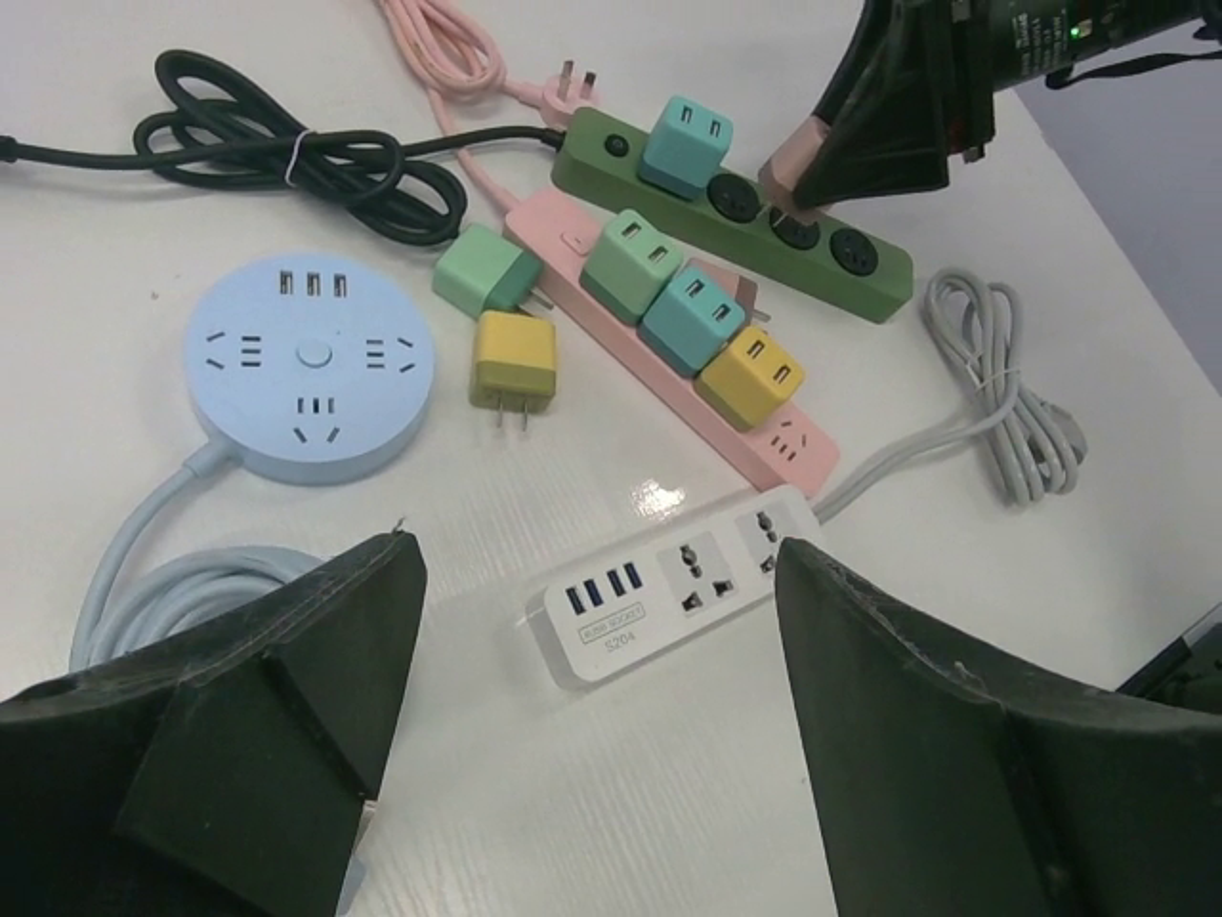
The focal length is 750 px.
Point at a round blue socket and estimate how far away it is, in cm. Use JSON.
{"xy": [312, 358], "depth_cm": 33.6}
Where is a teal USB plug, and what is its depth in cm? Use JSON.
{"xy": [684, 151], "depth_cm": 41.8}
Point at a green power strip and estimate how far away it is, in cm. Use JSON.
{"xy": [829, 258], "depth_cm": 47.9}
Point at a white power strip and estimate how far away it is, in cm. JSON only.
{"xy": [617, 606], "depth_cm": 34.4}
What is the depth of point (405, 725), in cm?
32.4
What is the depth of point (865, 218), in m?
0.55
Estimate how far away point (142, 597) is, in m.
0.27
